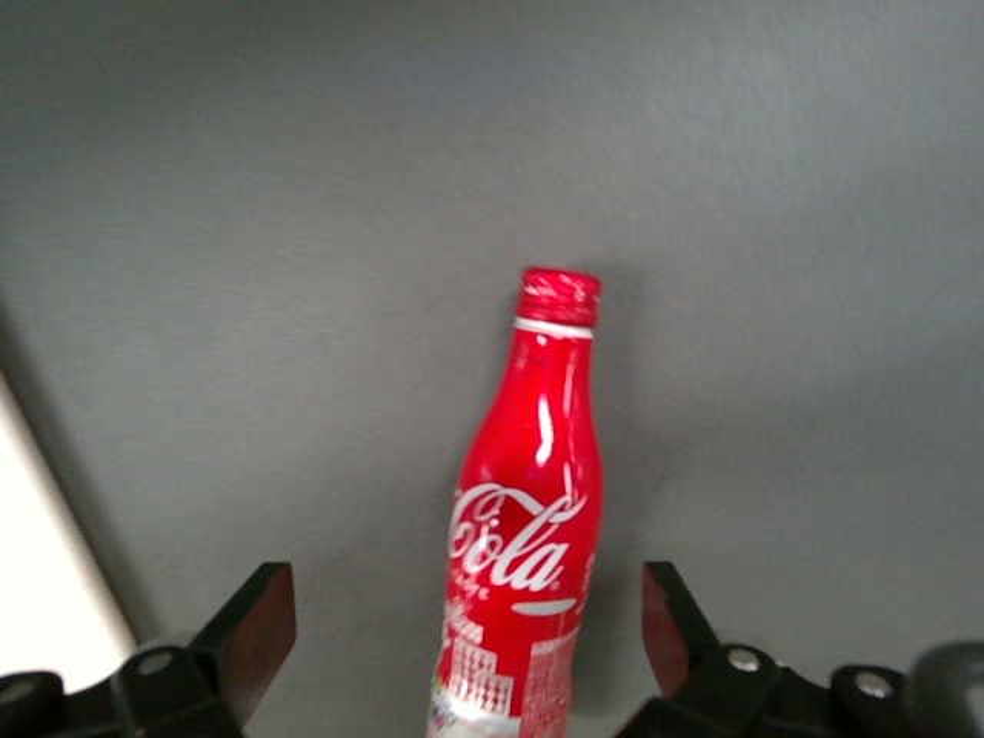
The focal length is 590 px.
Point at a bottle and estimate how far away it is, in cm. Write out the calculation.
Position in the image: (528, 495)
Endpoints: (454, 498), (600, 517)
Apparent span = √((600 − 454)² + (517 − 498)²) = 147 px
Physical span ≈ 4.9 cm
Distance from the camera = focal length × physical span / apparent span = 590 × 4.9 / 147 = 19.7 cm
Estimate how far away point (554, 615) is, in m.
0.190
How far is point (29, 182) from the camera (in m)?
0.240
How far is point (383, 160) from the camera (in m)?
0.227
